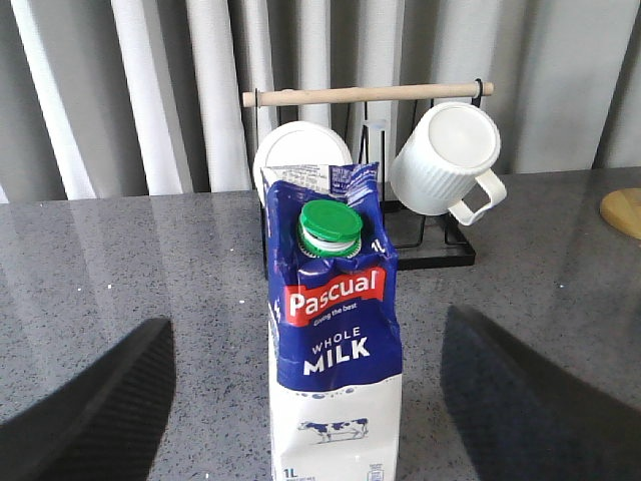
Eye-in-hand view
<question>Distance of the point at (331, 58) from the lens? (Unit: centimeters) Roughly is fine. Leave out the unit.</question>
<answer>60</answer>
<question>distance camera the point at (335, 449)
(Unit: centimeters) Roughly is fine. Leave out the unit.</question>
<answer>28</answer>
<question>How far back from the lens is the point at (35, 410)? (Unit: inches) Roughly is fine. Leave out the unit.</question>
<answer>3</answer>
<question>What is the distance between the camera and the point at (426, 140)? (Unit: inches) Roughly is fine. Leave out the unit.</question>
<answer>17</answer>
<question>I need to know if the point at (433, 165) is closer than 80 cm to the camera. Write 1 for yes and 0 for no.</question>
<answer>1</answer>
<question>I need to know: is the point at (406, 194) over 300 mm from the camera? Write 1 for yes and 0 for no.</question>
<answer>1</answer>
